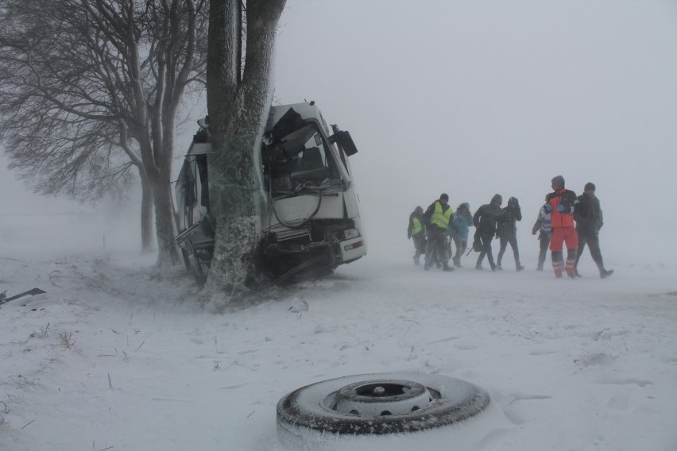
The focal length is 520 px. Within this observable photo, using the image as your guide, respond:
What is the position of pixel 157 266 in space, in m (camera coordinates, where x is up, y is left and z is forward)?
(-1.15, 5.07, 14.55)

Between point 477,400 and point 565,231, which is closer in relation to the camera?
point 477,400

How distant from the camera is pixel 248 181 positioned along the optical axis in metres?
7.49

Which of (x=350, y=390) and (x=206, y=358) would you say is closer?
(x=350, y=390)

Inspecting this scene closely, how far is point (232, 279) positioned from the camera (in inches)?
290

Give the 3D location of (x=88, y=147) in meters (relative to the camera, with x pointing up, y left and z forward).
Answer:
(2.82, 9.00, 18.70)

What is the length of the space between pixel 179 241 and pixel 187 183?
1.11 meters

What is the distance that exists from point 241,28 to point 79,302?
478cm

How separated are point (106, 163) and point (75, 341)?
19.2 meters

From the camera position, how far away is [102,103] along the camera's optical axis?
47.6 ft

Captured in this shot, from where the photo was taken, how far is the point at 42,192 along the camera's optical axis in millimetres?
22062

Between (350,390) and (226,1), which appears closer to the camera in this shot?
(350,390)

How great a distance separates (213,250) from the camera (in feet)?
26.8

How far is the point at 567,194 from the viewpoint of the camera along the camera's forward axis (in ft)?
31.4

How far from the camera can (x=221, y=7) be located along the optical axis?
744cm

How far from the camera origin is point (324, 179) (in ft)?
26.4

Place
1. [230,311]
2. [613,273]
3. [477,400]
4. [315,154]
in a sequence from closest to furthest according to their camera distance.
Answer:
1. [477,400]
2. [230,311]
3. [315,154]
4. [613,273]

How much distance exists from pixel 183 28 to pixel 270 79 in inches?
288

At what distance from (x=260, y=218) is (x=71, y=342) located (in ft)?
11.1

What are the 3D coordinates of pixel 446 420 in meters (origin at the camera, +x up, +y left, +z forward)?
(-0.97, -0.54, 2.59)

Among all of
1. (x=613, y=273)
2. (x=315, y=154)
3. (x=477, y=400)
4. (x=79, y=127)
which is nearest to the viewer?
(x=477, y=400)

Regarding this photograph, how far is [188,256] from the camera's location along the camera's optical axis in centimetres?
1085

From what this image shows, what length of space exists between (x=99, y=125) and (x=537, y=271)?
1479 centimetres
